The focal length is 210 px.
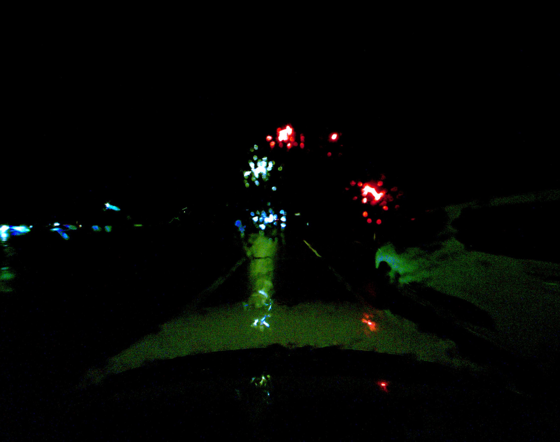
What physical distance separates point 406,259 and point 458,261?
1.03 meters

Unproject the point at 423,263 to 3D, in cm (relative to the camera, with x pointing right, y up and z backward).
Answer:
(204, -63, -307)

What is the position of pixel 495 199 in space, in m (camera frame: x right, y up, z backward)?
(2.21, 0.21, -2.19)

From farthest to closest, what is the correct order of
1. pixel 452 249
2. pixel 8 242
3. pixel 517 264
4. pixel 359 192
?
1. pixel 359 192
2. pixel 8 242
3. pixel 452 249
4. pixel 517 264

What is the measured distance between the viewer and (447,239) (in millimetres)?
2687

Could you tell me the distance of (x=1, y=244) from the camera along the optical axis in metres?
3.45

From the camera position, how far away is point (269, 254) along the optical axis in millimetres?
9232

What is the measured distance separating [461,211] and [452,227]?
0.73 feet

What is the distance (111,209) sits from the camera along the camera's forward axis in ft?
125

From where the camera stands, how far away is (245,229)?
79.1ft

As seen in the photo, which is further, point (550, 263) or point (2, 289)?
point (2, 289)

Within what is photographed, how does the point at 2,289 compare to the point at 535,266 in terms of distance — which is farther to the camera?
the point at 2,289

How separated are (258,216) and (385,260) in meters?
28.5

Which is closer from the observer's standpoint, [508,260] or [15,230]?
[508,260]

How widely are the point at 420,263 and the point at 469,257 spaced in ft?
2.68

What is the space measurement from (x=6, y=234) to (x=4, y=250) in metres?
0.27

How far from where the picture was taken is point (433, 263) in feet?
9.33

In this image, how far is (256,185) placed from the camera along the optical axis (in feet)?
104

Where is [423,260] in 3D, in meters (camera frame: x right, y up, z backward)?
(2.03, -0.59, -3.06)

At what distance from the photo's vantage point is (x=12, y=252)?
3.52 metres

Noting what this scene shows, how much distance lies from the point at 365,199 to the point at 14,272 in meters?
25.7

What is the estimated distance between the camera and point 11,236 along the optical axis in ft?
11.5

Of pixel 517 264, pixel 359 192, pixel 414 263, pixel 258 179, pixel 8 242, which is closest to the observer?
pixel 517 264
